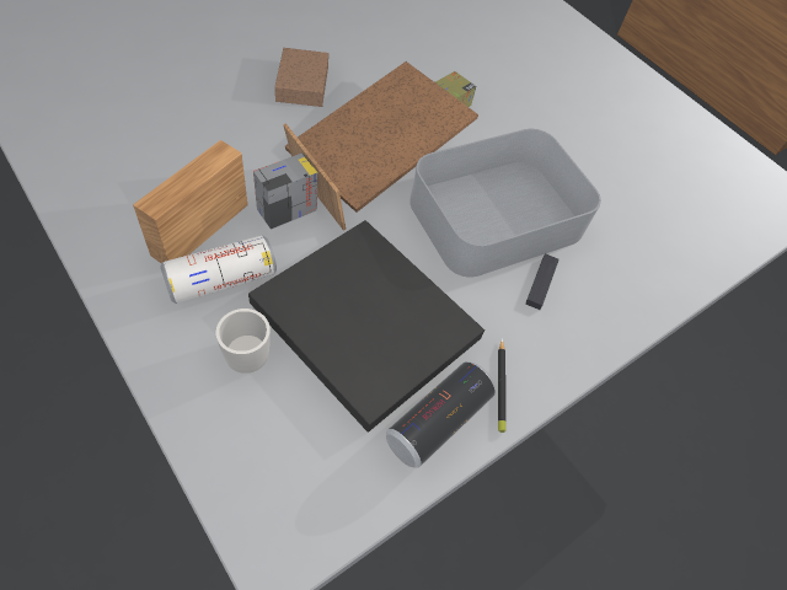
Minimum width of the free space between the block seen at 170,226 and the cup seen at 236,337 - 13.2 centimetres
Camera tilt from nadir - 34 degrees
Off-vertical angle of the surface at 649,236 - 90 degrees
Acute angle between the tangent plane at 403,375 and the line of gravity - 90 degrees
